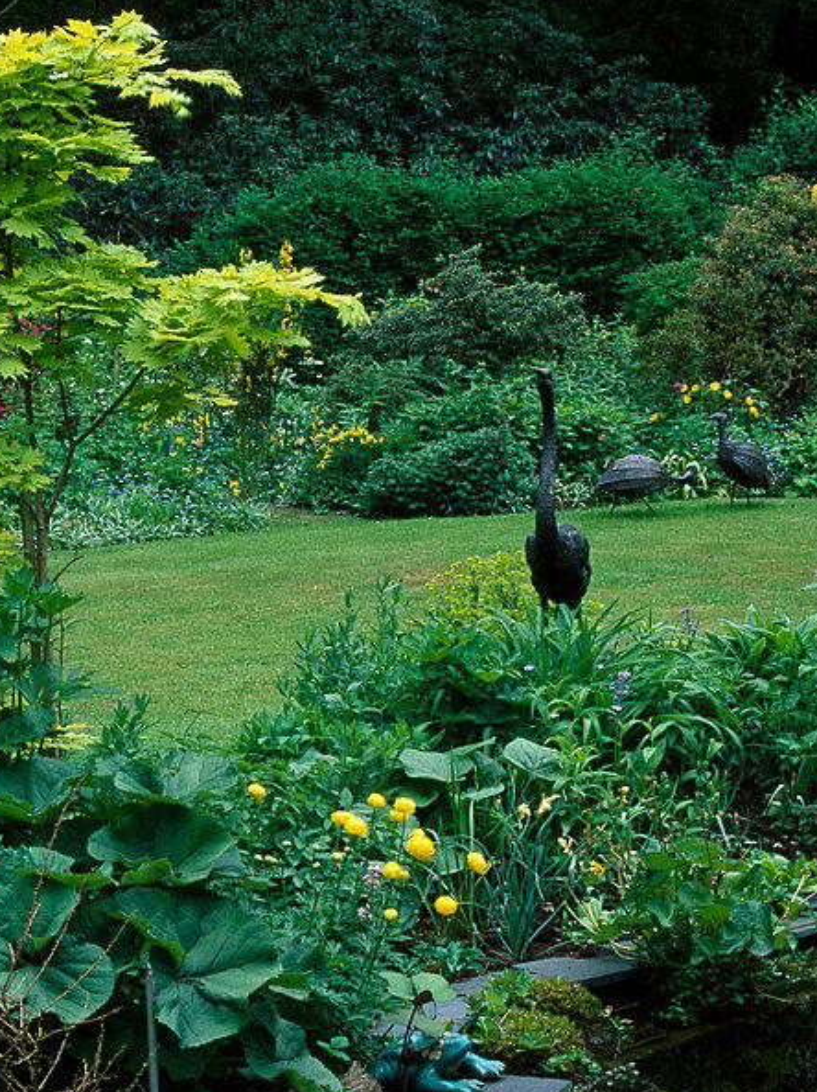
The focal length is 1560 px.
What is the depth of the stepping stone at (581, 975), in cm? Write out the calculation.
Edge pixels: (521, 968), (640, 966)
Actual size ≈ 30.8 cm
Size in the image = √((640 − 521)² + (968 − 966)²) = 119 px
Depth = focal length × actual size / size in the image = 1560 × 30.8 / 119 = 403.8 cm
